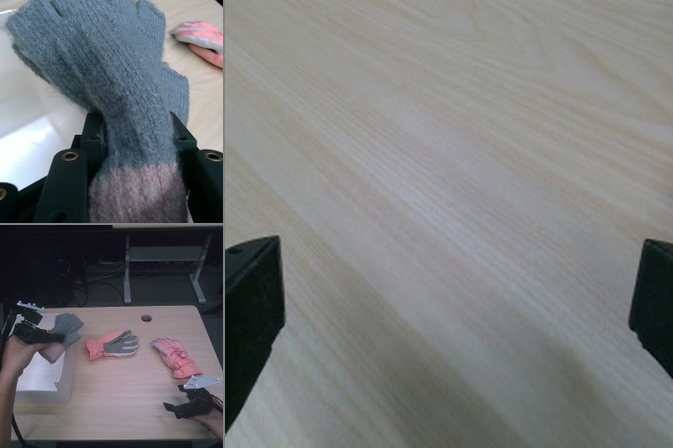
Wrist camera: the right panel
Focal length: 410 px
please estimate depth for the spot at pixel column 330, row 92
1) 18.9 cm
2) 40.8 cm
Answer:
1)
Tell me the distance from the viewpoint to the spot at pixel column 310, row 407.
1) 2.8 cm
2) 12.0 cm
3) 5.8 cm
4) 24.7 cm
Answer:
2)
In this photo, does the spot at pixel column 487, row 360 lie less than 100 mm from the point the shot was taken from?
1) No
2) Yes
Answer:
1)
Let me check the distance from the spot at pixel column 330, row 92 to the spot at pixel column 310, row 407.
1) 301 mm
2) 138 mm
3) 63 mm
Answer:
2)
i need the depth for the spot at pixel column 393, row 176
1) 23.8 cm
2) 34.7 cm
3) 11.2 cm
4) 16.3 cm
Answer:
4)
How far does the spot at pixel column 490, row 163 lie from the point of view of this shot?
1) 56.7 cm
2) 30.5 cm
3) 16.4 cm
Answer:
3)
